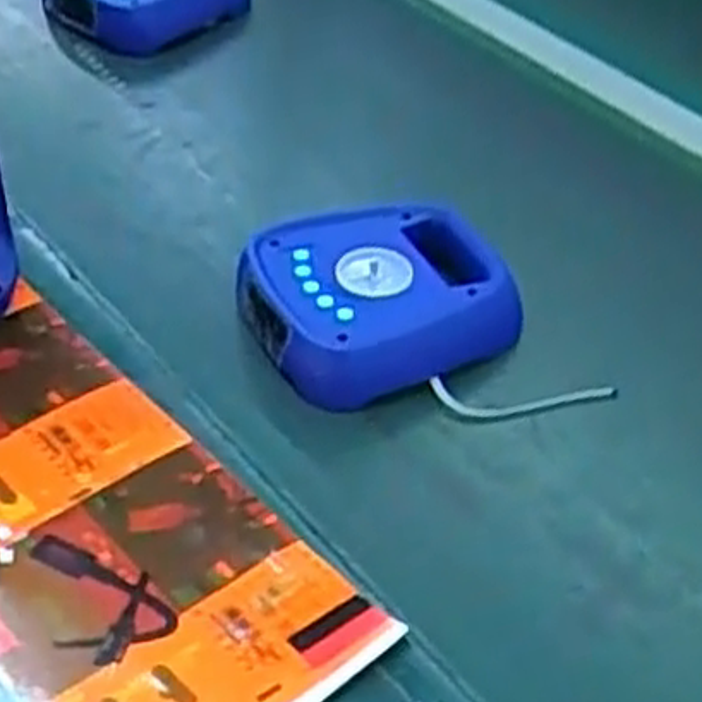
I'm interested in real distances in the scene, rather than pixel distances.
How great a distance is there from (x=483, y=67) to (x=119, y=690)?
0.613 m

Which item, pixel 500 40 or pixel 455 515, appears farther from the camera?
pixel 500 40

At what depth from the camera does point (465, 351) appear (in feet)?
2.406

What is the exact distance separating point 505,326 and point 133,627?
30.5 centimetres

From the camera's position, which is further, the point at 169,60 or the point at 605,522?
the point at 169,60

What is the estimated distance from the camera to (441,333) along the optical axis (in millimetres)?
727

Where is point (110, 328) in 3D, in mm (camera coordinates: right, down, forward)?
(-161, -14, 794)

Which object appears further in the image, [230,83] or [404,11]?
[230,83]

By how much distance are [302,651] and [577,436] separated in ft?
0.739

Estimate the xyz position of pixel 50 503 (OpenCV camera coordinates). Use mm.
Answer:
(-169, 86, 659)

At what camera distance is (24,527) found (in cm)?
64.7

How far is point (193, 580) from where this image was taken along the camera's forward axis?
62.4 centimetres

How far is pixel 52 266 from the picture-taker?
2.691ft

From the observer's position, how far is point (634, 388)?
75.2 cm

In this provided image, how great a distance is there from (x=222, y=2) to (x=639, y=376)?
0.508 metres

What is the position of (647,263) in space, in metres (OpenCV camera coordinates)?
(0.206, -0.060, 0.830)

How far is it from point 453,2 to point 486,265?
272 mm

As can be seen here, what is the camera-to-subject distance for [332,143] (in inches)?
44.57

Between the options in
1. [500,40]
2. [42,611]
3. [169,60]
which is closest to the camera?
[42,611]

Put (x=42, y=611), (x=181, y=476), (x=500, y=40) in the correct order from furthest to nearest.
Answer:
1. (x=500, y=40)
2. (x=181, y=476)
3. (x=42, y=611)

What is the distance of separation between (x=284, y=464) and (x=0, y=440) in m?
0.169

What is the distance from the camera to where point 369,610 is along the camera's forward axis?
604 mm

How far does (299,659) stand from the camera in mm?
584
